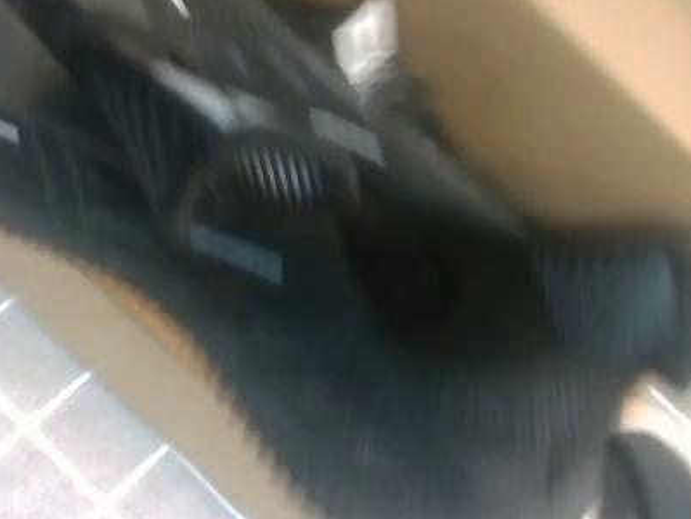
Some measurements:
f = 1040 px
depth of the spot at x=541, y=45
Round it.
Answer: 0.45 m from the camera.
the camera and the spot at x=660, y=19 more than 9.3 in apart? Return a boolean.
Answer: true
